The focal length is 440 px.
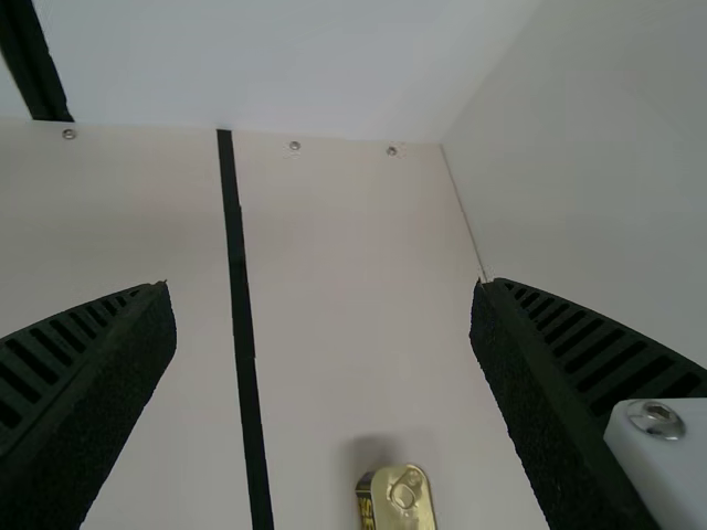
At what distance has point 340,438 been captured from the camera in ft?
1.39

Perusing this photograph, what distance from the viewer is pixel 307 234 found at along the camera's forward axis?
51.6cm

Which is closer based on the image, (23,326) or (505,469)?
(23,326)

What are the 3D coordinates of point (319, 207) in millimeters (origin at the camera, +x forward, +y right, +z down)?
(539, -43, -71)

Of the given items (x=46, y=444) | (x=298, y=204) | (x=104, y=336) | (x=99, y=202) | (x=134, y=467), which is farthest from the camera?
(x=298, y=204)

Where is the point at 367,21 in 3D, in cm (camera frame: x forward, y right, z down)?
(45.2, 1.4, -25.5)

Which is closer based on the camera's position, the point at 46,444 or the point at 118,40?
the point at 46,444

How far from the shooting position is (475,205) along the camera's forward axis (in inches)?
23.16

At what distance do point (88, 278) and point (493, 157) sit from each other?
0.48 meters

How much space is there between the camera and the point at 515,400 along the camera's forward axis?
8.8 centimetres

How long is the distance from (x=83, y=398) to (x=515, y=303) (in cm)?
8.8

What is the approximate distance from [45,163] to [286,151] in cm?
26.5

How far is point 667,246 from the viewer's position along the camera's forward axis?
360mm

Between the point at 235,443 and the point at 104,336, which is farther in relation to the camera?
the point at 235,443

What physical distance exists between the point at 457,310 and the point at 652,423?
481 mm

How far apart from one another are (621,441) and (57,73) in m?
0.55

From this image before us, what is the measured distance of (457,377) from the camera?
0.49 m

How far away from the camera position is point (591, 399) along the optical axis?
2.78 inches

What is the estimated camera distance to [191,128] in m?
0.53

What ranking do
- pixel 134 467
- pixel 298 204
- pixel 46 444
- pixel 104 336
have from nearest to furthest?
pixel 46 444 → pixel 104 336 → pixel 134 467 → pixel 298 204

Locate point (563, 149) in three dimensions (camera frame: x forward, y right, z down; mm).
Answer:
(452, 220, -121)

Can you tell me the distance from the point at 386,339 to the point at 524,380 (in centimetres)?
40.8

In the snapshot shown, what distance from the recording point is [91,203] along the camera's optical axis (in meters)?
0.45
